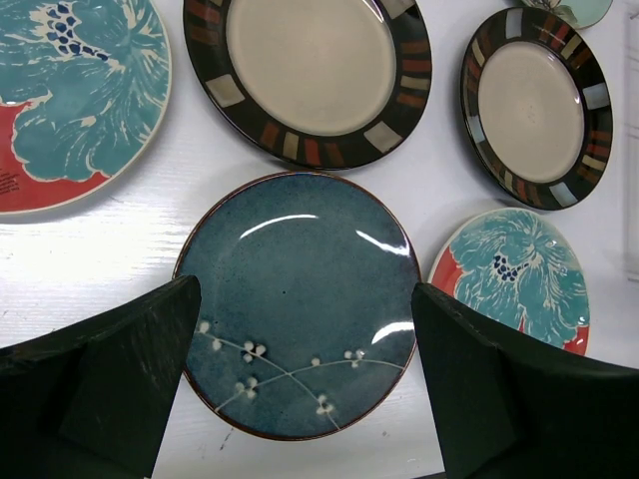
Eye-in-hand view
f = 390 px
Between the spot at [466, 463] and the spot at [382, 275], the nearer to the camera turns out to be the spot at [466, 463].
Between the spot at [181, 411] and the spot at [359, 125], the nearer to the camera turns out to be the spot at [181, 411].
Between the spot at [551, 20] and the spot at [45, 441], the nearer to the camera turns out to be the spot at [45, 441].
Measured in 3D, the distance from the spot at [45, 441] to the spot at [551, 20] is 0.553 meters.
